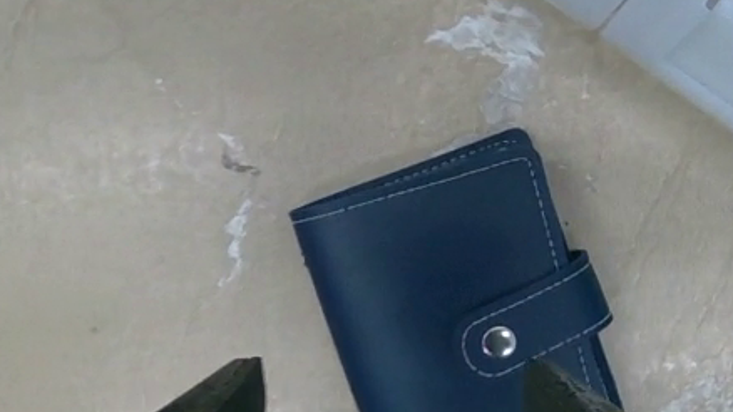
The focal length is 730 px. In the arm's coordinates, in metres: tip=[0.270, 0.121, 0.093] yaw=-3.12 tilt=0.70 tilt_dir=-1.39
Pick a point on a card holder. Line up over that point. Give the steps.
Card holder: at (462, 297)
Spot straight below the gripper: (423, 316)
Offset right in the picture: about 0.011 m
Offset up in the picture: about 0.007 m
Picture right, in the arm's axes = (cos(yaw), sin(yaw)) = (cos(-3.12), sin(-3.12)) = (-1.000, -0.022)
Picture up, in the arm's axes = (-sin(yaw), cos(yaw)) = (0.022, -1.000)
Move = offset right * picture right + offset up * picture up = 0.011 * (-1.000, -0.022) + 0.007 * (0.022, -1.000) = (-0.011, -0.007) m
Target = tip + move = (0.270, 0.121) + (-0.011, -0.007) = (0.259, 0.114) m
Length of the move = sqrt((-0.011)^2 + (-0.007)^2) = 0.013 m
Lined up already (within 0.02 m)? 0.013 < 0.02, so yes
